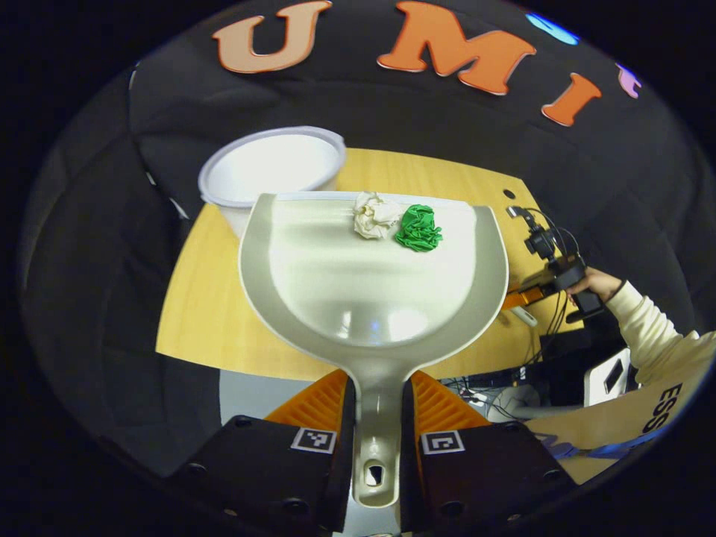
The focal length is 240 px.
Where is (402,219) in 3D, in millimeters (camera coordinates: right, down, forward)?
(33, -41, 170)

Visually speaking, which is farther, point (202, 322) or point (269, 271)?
point (202, 322)

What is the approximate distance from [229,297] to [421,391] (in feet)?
1.437

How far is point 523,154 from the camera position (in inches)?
22.45

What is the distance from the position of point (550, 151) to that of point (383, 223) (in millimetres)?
783

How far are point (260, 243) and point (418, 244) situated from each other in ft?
0.372

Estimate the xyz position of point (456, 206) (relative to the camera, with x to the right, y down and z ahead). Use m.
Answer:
(0.079, -0.057, 0.174)

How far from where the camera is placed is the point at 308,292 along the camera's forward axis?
0.161 m

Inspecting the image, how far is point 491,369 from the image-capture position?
383 millimetres

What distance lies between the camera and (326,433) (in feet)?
0.213

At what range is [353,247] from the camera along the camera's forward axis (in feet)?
0.561

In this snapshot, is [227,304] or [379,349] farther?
[227,304]

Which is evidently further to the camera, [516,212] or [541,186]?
[541,186]

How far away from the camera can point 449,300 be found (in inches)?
6.31

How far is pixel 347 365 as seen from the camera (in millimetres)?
121

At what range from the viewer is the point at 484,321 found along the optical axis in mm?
129

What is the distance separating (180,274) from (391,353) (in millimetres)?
534

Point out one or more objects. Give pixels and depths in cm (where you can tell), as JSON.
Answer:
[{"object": "dustpan", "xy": [376, 283], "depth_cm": 16.4}, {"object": "bin", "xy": [271, 168]}, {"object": "counter", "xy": [212, 328], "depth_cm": 39.3}, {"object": "green wad", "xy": [419, 228], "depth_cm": 16.6}, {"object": "white wad", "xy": [374, 215], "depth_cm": 16.0}]
